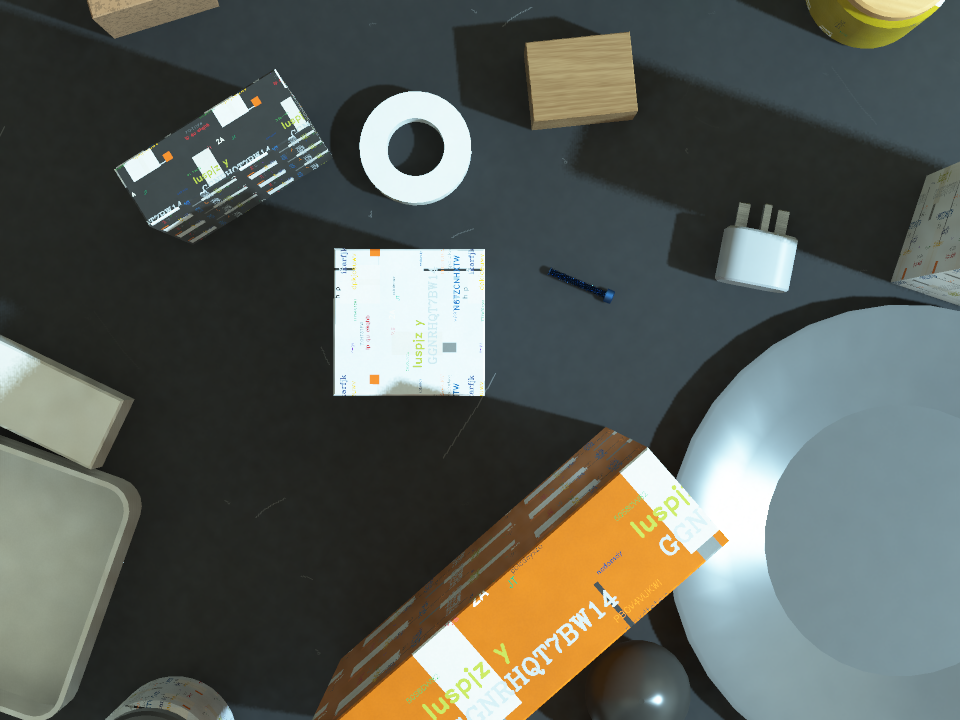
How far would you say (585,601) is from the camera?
3.063ft

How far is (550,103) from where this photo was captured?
3.934 feet

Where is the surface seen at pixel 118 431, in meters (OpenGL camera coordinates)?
(-0.202, -0.040, -1.240)

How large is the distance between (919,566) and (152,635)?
0.430m

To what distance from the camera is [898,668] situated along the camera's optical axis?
123.9cm

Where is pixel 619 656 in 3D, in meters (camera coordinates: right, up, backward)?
(0.075, -0.160, -1.199)

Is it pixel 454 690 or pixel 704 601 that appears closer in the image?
pixel 454 690

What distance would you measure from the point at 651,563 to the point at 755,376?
0.310 m

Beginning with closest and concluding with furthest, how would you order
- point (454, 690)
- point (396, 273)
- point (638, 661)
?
point (454, 690) → point (396, 273) → point (638, 661)

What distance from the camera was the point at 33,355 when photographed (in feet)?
3.978

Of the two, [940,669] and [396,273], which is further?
[940,669]

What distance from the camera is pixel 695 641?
1.222 m

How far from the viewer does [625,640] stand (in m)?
1.243

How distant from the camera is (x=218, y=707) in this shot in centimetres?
121.0

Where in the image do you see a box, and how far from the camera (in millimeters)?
(409, 322), 1041 millimeters

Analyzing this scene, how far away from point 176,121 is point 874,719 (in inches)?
20.13

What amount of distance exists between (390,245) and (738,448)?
8.82 inches

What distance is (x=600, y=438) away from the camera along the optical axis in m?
1.194
